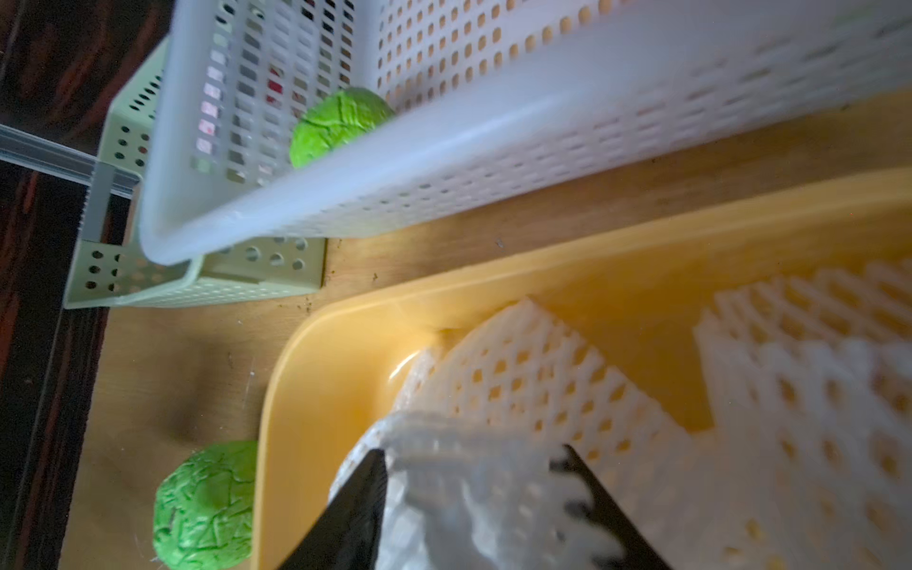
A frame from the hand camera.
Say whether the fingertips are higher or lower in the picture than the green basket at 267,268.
The fingertips are lower in the picture.
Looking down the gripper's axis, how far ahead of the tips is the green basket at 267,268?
That'd be 12.4 centimetres.
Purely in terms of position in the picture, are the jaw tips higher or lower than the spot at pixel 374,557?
In the picture, the jaw tips appear higher than the spot at pixel 374,557.
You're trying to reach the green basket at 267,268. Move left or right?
Left, I think.
